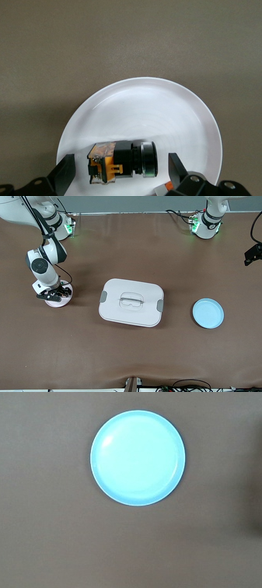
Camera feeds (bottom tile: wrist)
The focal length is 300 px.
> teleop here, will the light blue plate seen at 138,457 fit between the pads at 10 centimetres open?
No.
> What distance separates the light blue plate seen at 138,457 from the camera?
That's 600 millimetres.
